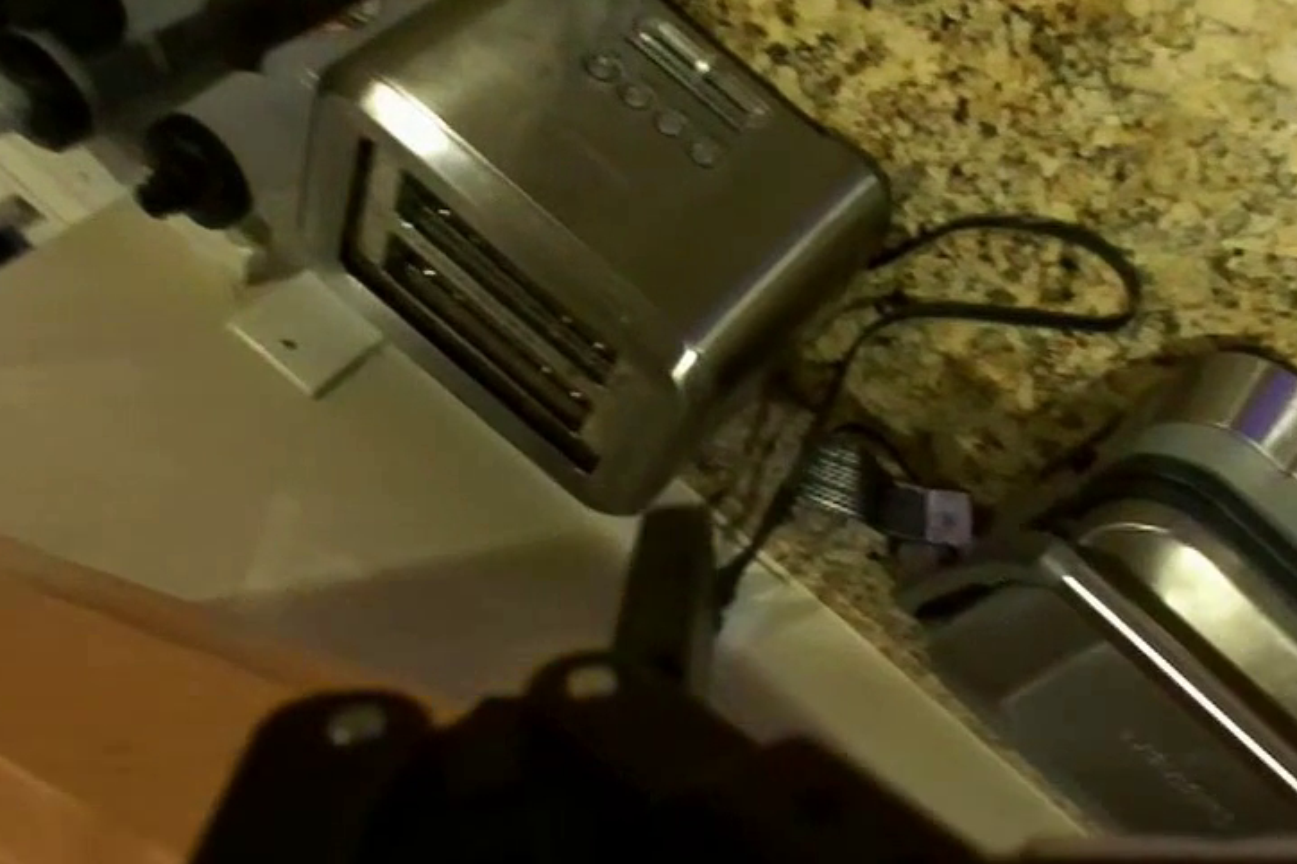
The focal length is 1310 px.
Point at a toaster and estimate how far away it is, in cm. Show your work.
Location: (592, 221)
Edges: (373, 39), (768, 365)
Apparent size = √((768 − 373)² + (365 − 39)²) = 512 px
True size ≈ 25.6 cm
Distance = focal length × true size / apparent size = 1310 × 25.6 / 512 = 65.5 cm
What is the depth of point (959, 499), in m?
0.807
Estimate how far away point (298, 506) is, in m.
0.765
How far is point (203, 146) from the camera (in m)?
0.727
